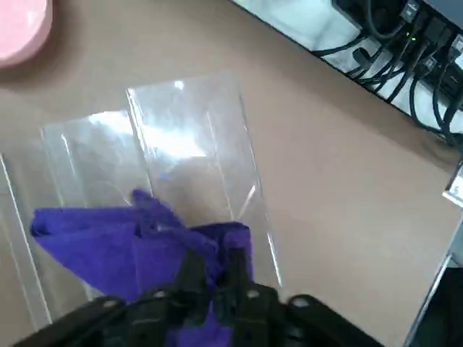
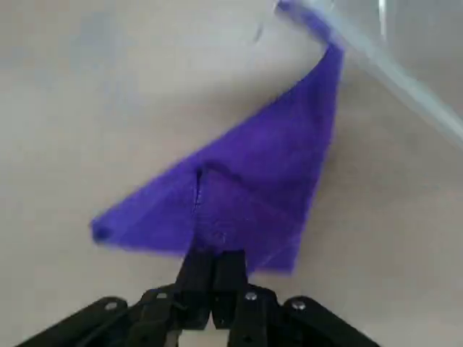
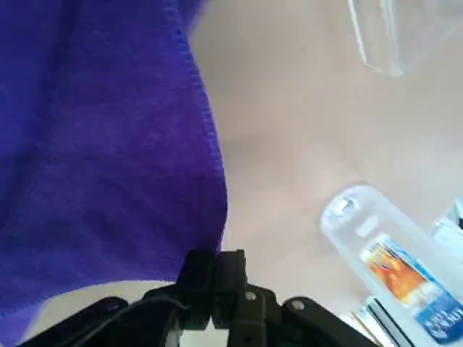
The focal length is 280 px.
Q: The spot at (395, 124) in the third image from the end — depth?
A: Approximately 38.2 cm.
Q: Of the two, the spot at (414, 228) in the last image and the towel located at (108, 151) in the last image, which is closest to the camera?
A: The towel located at (108, 151) in the last image is closest.
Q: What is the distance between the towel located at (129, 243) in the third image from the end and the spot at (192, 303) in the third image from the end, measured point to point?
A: Roughly 13.1 cm in a straight line.
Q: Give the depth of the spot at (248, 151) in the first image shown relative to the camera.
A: The depth is 35.0 cm.
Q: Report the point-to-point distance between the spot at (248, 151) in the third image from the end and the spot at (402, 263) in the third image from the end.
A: Roughly 27.5 cm in a straight line.
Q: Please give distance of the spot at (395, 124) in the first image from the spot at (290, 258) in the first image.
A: About 23.3 cm, straight-line.
